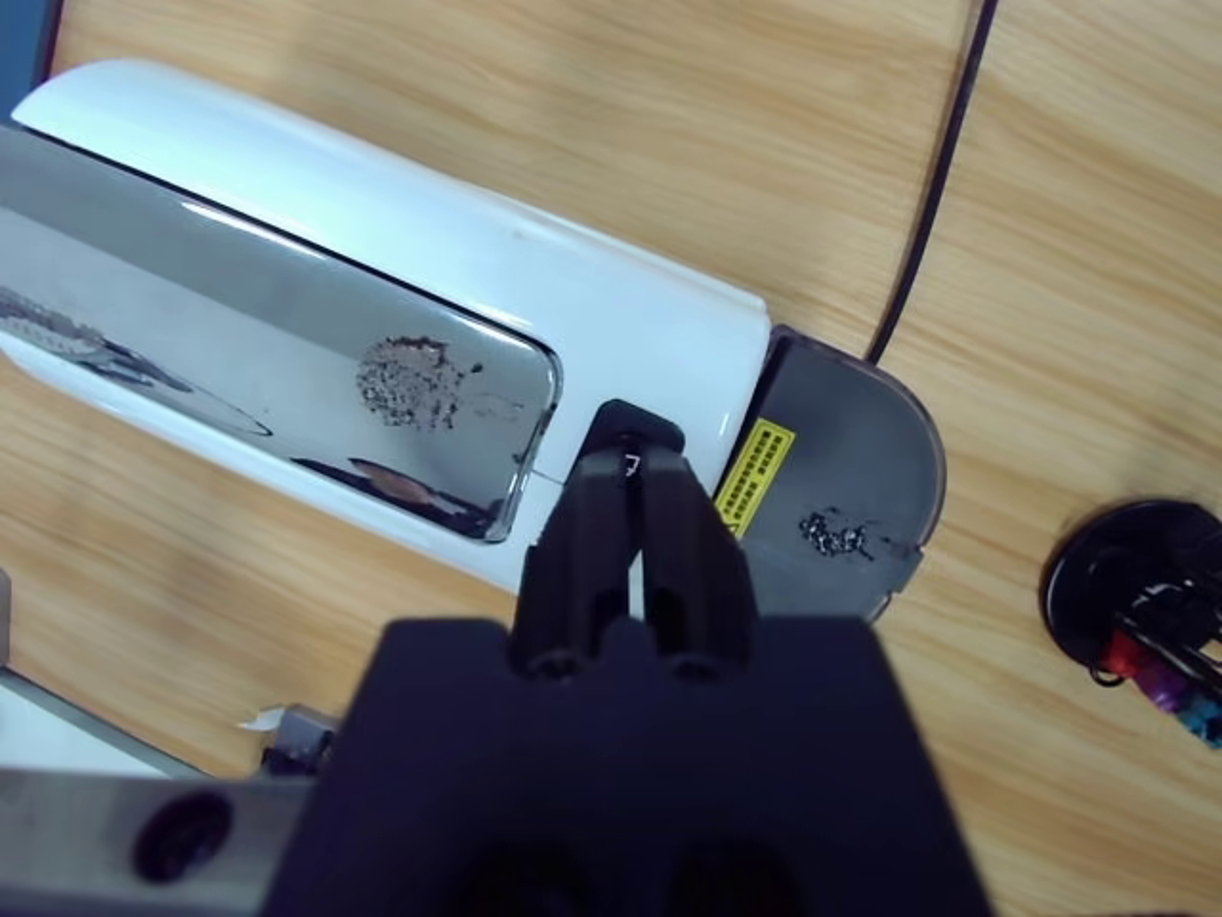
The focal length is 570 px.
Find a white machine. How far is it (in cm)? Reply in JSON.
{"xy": [384, 339], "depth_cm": 12.5}
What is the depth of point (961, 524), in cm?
33.8
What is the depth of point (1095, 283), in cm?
29.6
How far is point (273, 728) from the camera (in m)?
0.438
